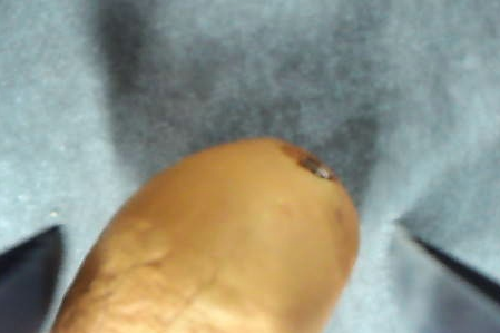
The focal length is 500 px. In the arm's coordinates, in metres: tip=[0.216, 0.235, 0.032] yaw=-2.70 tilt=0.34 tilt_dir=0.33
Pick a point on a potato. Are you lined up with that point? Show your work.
Potato: at (207, 265)
Where the gripper would land: (241, 261)
Offset right in the picture ≈ -0.002 m
Offset up in the picture ≈ 0.011 m
Picture right, in the arm's axes = (cos(yaw), sin(yaw)) = (cos(-2.70), sin(-2.70)) = (-0.904, -0.427)
Picture up, in the arm's axes = (-sin(yaw), cos(yaw)) = (0.427, -0.904)
Move = offset right × picture right + offset up × picture up = -0.002 × (-0.904, -0.427) + 0.011 × (0.427, -0.904) = (0.007, -0.009) m
New position = tip + move = (0.216, 0.235) + (0.007, -0.009) = (0.223, 0.226) m
Length of the move = √(0.007² + (-0.009)²) = 0.011 m
Lined up (within 0.02 m)? 0.011 < 0.02, so yes
